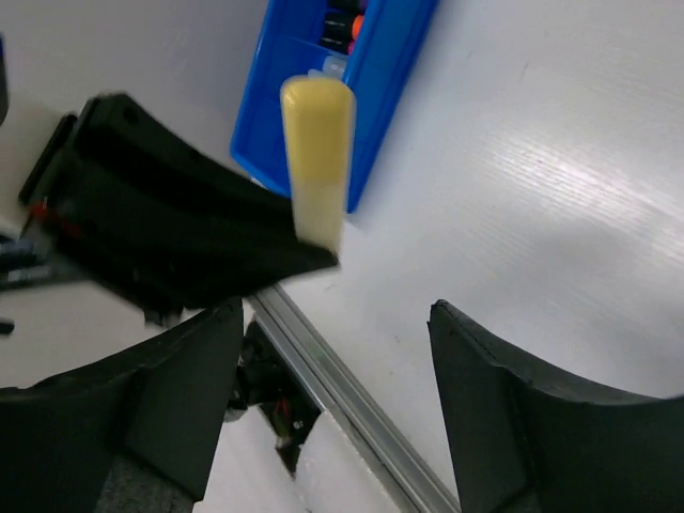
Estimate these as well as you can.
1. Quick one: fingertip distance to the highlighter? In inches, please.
I estimate 2.2 inches.
